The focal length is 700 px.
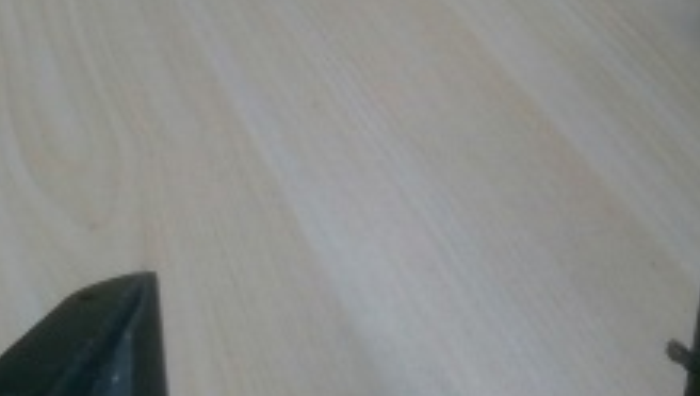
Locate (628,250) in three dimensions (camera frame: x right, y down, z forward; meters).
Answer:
(0.071, 0.014, 0.176)

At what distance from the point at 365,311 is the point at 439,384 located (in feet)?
0.08

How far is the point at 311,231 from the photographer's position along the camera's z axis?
7.16 inches

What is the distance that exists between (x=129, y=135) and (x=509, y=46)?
0.12m

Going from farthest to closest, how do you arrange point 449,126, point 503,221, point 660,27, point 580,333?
point 660,27, point 449,126, point 503,221, point 580,333

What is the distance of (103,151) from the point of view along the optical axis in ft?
0.66

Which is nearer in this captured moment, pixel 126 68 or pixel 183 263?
pixel 183 263

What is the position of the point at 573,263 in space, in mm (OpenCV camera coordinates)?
(57, 17, 174)

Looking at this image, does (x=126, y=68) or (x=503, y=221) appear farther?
(x=126, y=68)

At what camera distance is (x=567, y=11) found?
9.27 inches

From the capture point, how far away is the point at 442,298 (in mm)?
168

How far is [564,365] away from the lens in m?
0.16

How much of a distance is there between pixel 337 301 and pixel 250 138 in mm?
60

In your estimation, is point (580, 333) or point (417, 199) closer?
point (580, 333)

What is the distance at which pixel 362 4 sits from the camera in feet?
0.79

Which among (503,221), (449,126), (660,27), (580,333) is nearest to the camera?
(580,333)

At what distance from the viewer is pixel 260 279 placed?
17.3cm

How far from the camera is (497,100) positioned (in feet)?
0.69

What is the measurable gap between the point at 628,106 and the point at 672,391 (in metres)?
0.09

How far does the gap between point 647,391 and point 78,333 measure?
0.412ft

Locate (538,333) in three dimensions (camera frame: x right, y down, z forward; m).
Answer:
(0.045, 0.032, 0.162)

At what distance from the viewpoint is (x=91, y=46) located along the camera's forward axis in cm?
22.8

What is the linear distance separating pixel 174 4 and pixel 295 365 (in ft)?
0.46
